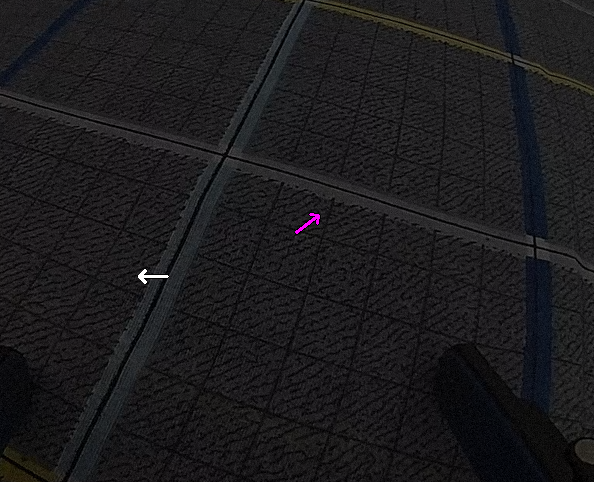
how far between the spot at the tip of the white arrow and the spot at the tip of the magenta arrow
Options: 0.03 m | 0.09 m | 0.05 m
0.05 m
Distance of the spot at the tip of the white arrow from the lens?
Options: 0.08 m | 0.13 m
0.13 m
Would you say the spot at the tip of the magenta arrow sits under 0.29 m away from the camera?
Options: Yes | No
Yes
